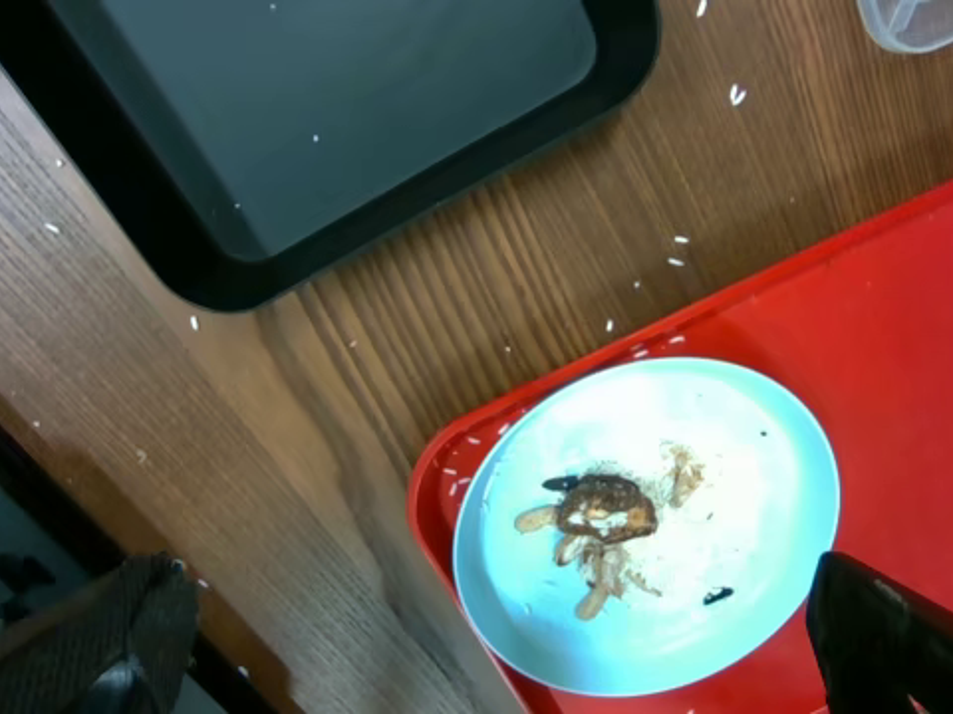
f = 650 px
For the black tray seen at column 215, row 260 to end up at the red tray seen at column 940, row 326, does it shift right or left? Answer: right
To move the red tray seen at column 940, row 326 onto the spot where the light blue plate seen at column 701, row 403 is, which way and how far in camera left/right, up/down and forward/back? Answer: 0.118 m left / 0.036 m down / 0.013 m back
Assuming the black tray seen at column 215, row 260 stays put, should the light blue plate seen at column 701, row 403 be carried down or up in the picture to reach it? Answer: up
